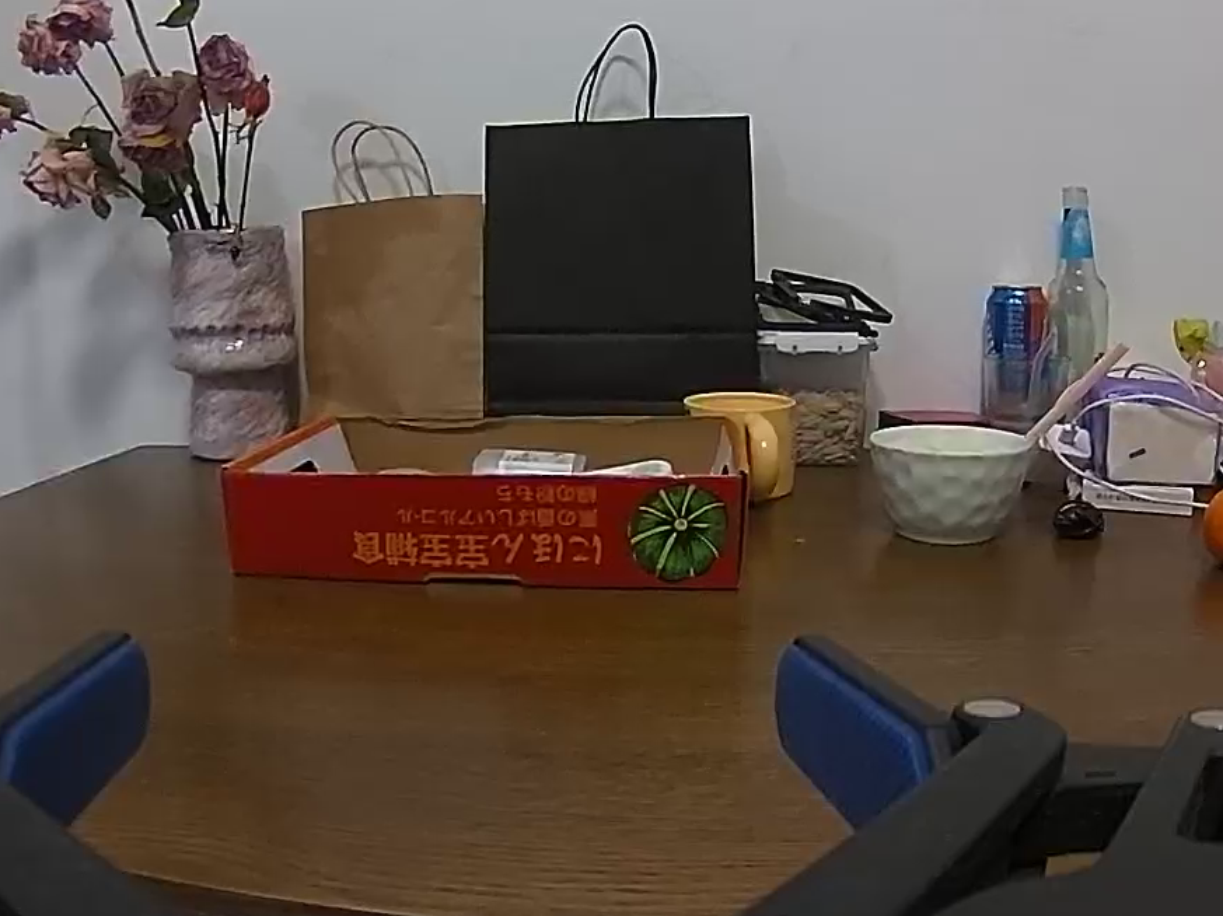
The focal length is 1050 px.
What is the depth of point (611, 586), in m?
0.622
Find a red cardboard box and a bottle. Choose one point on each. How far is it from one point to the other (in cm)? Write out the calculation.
Red cardboard box: at (342, 499), depth ≈ 64.5 cm
Bottle: at (1075, 296), depth ≈ 91.3 cm
Difference across the image ≈ 70.4 cm
Depth difference = 91.3 − 64.5 = 26.8 cm
Distance = √(difference across the image² + depth difference²) = √(70.4² + 26.8²) = 75.3 cm
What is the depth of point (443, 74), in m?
1.082
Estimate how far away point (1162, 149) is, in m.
0.909
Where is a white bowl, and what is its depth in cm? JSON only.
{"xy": [950, 486], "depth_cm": 64.8}
